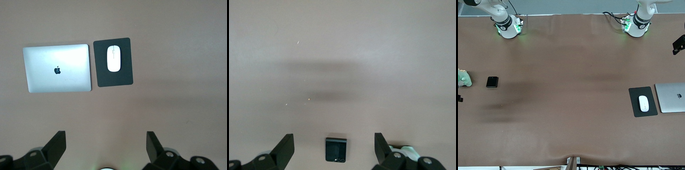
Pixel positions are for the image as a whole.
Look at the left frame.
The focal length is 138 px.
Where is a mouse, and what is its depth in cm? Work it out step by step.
Location: (114, 58)
Edge pixels: (113, 45), (113, 71)
Size in pixels = 71 - 45 = 26 px
Actual size ≈ 11.4 cm
Depth = focal length × actual size / size in pixels = 138 × 11.4 / 26 = 60.5 cm
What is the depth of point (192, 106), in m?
0.639
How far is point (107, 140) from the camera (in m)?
0.685
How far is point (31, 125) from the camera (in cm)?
68.9
